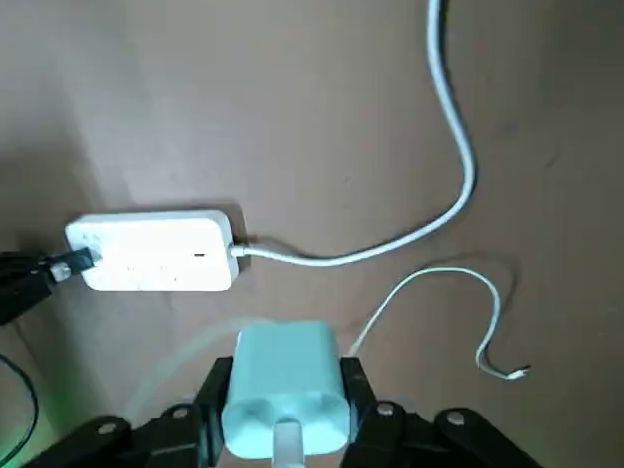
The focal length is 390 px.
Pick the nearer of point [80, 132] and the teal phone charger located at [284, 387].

the teal phone charger located at [284, 387]

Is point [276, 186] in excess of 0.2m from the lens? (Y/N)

Y

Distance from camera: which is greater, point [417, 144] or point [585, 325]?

point [585, 325]

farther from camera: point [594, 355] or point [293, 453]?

point [594, 355]

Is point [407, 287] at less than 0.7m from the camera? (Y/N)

Y

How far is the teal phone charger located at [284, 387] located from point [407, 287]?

approximately 0.330m

